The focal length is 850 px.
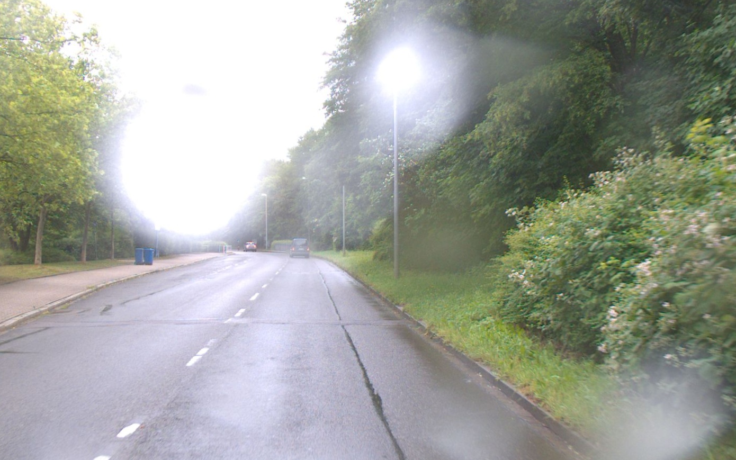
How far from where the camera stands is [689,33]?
17.6 meters

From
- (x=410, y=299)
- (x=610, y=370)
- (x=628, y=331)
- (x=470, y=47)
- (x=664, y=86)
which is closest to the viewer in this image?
(x=628, y=331)

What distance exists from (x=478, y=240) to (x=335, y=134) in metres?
12.4

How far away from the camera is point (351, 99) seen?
37.7 meters

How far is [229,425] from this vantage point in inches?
278

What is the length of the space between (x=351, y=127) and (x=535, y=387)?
98.4ft

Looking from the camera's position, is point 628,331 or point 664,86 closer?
point 628,331

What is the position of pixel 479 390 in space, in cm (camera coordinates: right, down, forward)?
(116, 160, 893)

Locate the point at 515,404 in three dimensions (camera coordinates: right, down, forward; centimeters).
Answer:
(143, 161, 836)

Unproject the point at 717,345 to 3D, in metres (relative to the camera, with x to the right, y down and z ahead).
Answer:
(2.24, 0.71, 5.58)

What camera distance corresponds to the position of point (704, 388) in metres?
5.92

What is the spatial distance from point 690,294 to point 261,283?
83.1 ft

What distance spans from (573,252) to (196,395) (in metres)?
4.38

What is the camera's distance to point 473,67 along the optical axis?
2518 centimetres

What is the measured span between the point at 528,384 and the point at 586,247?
169 centimetres

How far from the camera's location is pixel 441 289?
1851cm

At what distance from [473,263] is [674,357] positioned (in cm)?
2040

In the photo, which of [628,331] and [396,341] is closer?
[628,331]

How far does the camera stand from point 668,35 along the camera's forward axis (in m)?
18.0

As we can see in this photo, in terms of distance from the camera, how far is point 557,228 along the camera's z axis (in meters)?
11.1

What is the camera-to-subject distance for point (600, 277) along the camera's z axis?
887cm

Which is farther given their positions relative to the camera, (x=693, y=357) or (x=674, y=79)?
(x=674, y=79)

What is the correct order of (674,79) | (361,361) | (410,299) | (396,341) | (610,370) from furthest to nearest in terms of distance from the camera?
(410,299) → (674,79) → (396,341) → (361,361) → (610,370)
